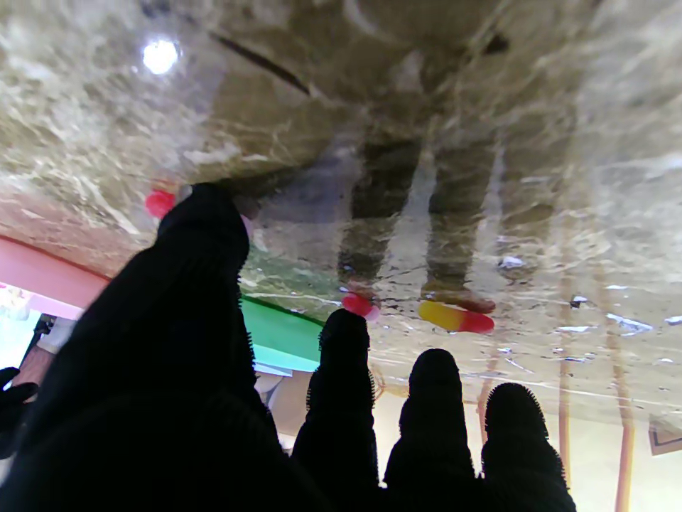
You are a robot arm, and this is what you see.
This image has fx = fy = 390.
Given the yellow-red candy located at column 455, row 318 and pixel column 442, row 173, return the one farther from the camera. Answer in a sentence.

Measured from the camera, the farther of the yellow-red candy located at column 455, row 318 and pixel column 442, row 173 is the yellow-red candy located at column 455, row 318.

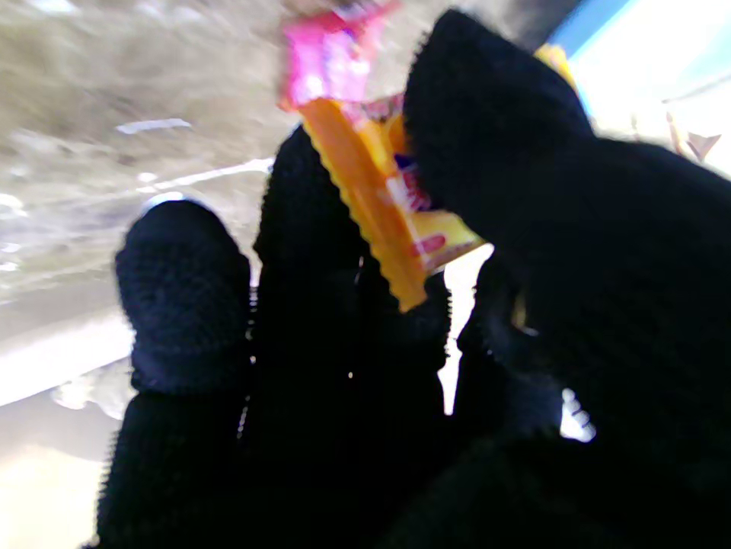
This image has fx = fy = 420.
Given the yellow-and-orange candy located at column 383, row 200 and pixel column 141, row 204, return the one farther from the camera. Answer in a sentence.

Measured from the camera, the farther of the yellow-and-orange candy located at column 383, row 200 and pixel column 141, row 204 is pixel column 141, row 204.

